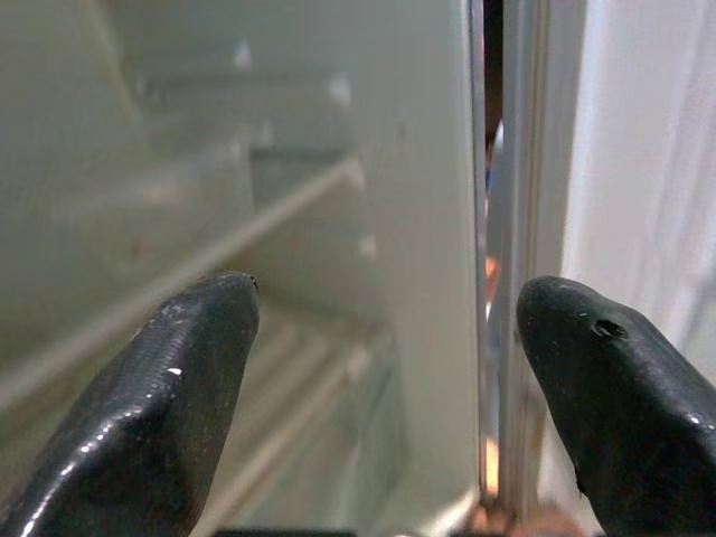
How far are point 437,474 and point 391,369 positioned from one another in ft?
0.577

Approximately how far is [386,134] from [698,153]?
195mm

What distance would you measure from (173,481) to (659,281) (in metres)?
0.288

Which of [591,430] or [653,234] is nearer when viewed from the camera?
[591,430]

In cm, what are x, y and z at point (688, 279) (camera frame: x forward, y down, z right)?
(25.0, 0.4, 18.2)

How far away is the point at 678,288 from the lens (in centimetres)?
25.8

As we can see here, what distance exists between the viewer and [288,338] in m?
0.432

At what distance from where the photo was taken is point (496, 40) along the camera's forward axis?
0.881 feet

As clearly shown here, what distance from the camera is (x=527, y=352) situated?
0.099 m

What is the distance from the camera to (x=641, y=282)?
0.906ft

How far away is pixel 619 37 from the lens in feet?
0.753

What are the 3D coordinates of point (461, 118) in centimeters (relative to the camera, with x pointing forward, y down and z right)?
(30.3, -10.3, 6.7)

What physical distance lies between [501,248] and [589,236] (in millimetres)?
68

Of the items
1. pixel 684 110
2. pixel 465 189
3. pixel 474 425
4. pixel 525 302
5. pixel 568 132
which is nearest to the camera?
pixel 525 302

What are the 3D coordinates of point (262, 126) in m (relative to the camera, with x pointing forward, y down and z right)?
(0.391, -0.125, -0.087)

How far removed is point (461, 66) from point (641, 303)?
0.615 feet

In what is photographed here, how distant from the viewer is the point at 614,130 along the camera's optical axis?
25.1 centimetres

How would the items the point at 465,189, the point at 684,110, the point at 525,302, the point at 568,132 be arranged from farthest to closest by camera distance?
the point at 465,189, the point at 568,132, the point at 684,110, the point at 525,302

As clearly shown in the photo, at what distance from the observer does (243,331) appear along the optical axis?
0.092m

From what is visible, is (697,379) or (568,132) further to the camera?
(568,132)

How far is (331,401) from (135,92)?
0.360 metres

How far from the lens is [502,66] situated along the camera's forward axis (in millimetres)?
275

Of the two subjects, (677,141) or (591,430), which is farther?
(677,141)
